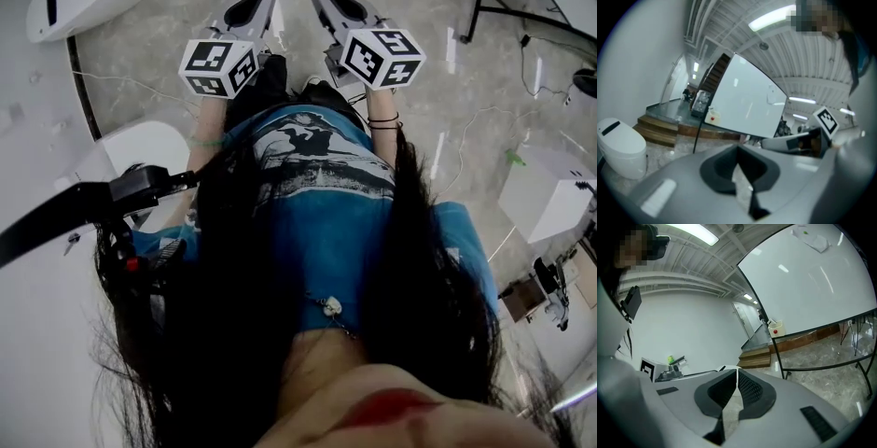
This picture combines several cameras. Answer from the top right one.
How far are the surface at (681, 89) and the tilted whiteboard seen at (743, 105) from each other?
500cm
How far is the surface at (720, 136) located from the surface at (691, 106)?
216cm
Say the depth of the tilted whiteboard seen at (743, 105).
79cm
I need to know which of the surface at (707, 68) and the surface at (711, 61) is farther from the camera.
the surface at (707, 68)
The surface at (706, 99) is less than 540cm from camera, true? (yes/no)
yes
